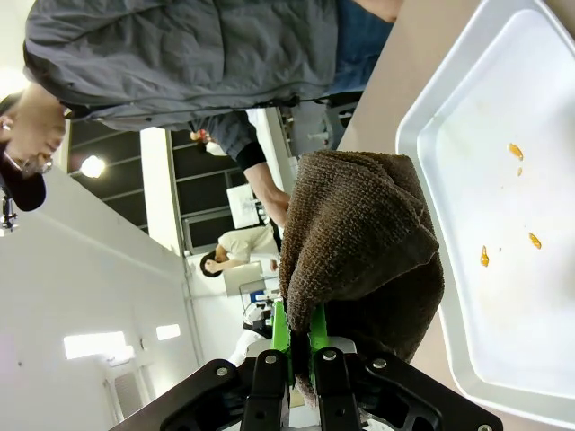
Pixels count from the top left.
(1) When you look at this photo, can you tell me which of the two, point <492, 26> or point <349, 78>, is positioned farther away from the camera that took it?
Options: point <349, 78> | point <492, 26>
Solution: point <349, 78>
(2) What's the distance between point <492, 26> and point <324, 176>?
Options: 17.1 in | 9.4 in | 31.0 in
Solution: 9.4 in
(3) Along the viewing direction, how far away is point <374, 400>?
Options: 7.9 in | 3.6 in | 17.2 in | 1.7 in
Solution: 3.6 in
(4) What distance is point <55, 309> from the camera at?
Options: 159.3 in | 75.6 in | 231.1 in | 109.8 in
Solution: 75.6 in
(5) Estimate how far point <374, 400> lies from point <27, 215> in the physical scene.
Options: 162.0 in | 100.1 in
Solution: 100.1 in
(6) How far off is point <501, 385> from whoever took this picture?
Options: 18.9 in | 54.4 in | 11.2 in | 32.1 in
Solution: 11.2 in
(7) depth of point <27, 215>
Options: 36.2 in | 71.2 in | 18.4 in
Solution: 71.2 in
(8) How far is point <324, 176> from where the picture was taken?
Options: 2.7 in | 5.2 in
Solution: 5.2 in
